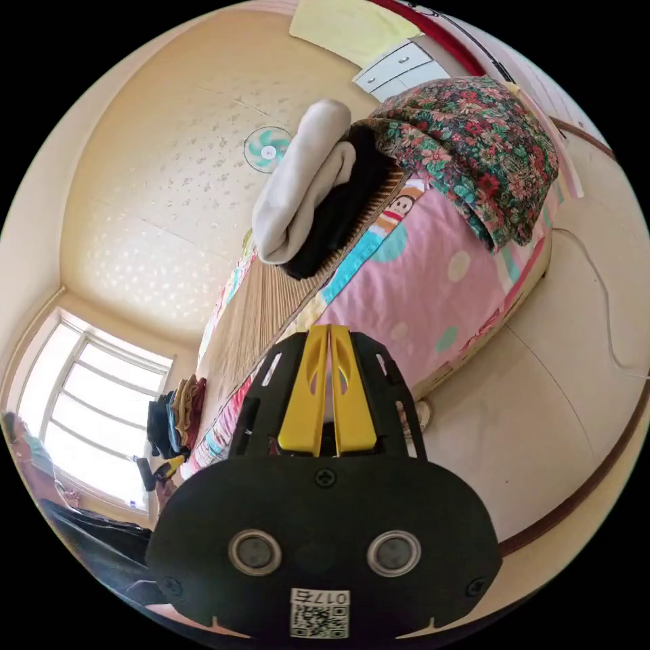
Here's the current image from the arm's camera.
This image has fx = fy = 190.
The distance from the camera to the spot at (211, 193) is 1.26 meters.
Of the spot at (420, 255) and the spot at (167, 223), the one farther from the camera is the spot at (167, 223).
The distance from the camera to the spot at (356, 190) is 0.27 meters.
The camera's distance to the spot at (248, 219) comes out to 1.53 meters.
